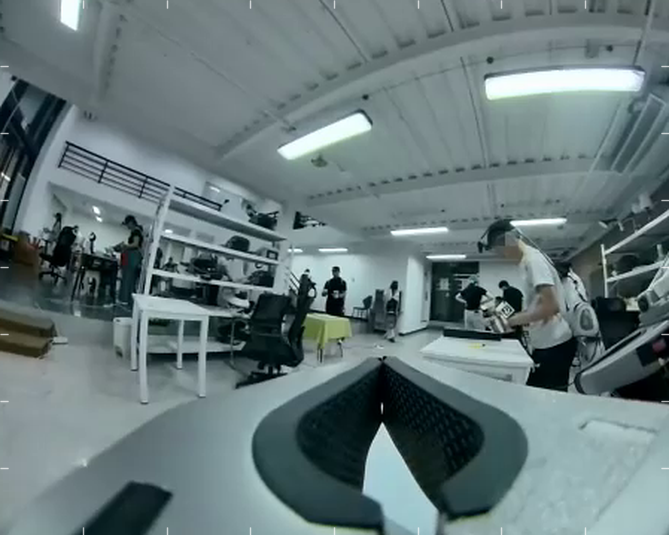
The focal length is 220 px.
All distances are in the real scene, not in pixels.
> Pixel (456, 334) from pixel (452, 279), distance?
4.67 meters
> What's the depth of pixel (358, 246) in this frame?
6.46 meters
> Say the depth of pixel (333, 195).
4.62 meters
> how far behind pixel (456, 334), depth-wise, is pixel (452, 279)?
4.07 meters
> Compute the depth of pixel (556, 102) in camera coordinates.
1.22 meters
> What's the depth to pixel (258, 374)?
2.48 meters
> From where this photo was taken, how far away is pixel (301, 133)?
2.82 meters
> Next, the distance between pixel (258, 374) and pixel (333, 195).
3.54 meters
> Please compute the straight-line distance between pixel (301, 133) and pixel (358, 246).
4.02 meters
